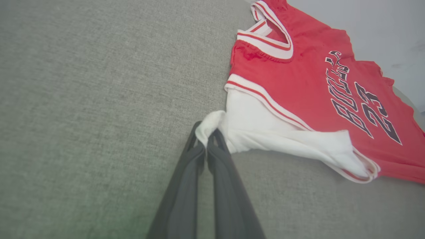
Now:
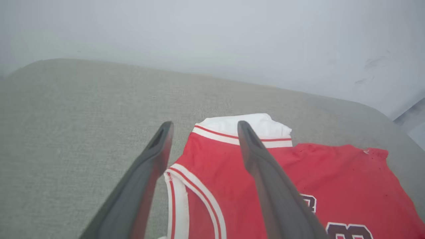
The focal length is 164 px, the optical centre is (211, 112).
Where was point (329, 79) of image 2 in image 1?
[378, 50]
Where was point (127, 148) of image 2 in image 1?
[155, 33]
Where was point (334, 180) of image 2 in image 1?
[391, 142]
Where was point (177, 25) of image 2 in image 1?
out of view
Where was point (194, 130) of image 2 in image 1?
[241, 40]
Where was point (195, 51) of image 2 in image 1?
out of view
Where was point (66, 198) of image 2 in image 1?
[63, 66]
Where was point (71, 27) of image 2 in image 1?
out of view
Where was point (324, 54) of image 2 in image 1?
[386, 16]
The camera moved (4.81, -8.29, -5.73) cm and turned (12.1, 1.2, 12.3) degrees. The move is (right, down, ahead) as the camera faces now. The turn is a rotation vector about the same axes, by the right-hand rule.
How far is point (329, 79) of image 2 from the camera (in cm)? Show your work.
Same point in image 1: (378, 50)
Lens distortion: too large to triangulate
Depth: about 68.8 cm
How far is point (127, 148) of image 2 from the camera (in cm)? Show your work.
Same point in image 1: (155, 33)
Lens distortion: small
With the camera's turn undone = (155, 33) rotated by (-12.1, -1.2, -12.3) degrees = (144, 84)
Disparity in y = 84 - 148 = -64 px
Pixels from centre = 84 - 112 = -28 px
Depth = (focal length * move down - pixels from centre * move ahead) / disparity = (164 * (-8.29) - (-28) * (-5.73)) / (-64) = (-1359.56 - 160.44) / (-64) = -1520 / (-64) = 23.8 cm
